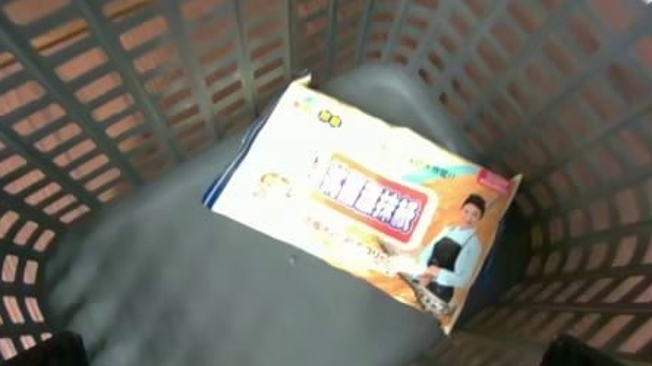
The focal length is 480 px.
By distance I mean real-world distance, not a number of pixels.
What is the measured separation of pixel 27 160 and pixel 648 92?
35.2 cm

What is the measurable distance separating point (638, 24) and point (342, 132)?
0.199 metres

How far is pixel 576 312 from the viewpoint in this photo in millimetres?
269

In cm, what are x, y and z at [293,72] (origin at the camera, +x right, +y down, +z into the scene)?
(-2.6, -8.7, 37.6)

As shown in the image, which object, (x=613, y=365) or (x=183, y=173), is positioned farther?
(x=183, y=173)

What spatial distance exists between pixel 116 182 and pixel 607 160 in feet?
1.109

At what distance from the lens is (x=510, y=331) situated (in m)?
0.301

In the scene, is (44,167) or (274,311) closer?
(44,167)

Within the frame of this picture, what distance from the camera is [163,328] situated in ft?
1.169

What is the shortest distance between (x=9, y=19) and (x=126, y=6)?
52 mm

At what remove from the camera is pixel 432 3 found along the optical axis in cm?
35.8

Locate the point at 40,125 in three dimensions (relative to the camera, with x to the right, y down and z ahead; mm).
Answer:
(-159, -32, 258)

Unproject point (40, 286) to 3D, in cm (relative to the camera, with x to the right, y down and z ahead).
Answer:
(-21.5, 7.8, 34.6)

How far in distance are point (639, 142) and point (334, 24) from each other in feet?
0.694

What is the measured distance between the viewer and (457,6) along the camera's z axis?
0.343m

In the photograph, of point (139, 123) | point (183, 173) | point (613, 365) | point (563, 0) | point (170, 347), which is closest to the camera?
point (613, 365)

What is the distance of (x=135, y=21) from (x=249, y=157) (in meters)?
0.159

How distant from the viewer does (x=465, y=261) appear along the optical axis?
0.352 metres

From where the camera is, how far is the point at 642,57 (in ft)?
0.831

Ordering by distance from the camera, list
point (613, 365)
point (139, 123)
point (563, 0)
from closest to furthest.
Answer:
1. point (613, 365)
2. point (563, 0)
3. point (139, 123)

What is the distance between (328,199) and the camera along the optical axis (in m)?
0.371

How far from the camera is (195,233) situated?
1.240 feet
